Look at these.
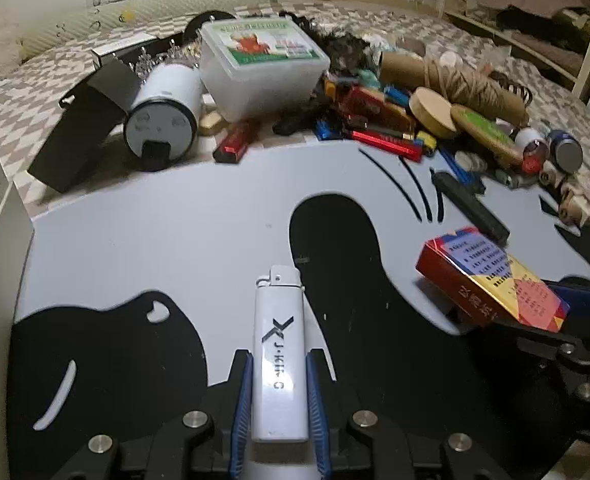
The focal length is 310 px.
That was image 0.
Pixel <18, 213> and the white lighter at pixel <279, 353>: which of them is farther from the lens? Pixel <18, 213>
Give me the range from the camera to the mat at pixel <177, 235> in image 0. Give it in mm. 188 mm
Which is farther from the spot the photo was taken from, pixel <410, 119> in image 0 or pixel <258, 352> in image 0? Pixel <410, 119> in image 0
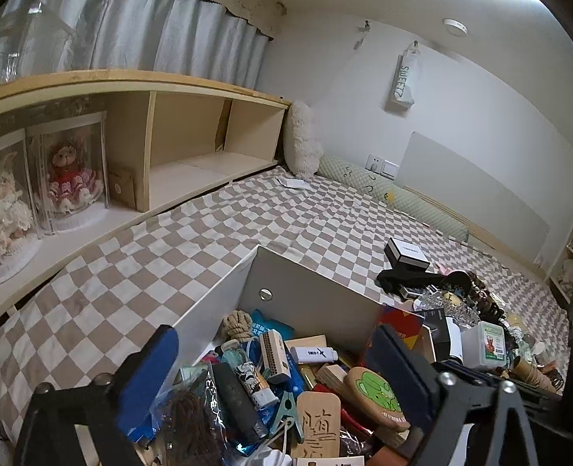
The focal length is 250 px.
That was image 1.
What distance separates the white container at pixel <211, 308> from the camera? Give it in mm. 231 mm
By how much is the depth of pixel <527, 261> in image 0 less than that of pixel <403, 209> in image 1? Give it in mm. 910 mm
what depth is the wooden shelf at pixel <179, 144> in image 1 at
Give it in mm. 792 mm
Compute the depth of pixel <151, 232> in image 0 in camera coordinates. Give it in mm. 189 mm
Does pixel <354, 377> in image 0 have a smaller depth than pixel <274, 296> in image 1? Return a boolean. True
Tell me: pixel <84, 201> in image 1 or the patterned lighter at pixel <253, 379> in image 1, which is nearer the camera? The patterned lighter at pixel <253, 379> in image 1
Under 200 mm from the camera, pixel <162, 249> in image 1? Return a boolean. False
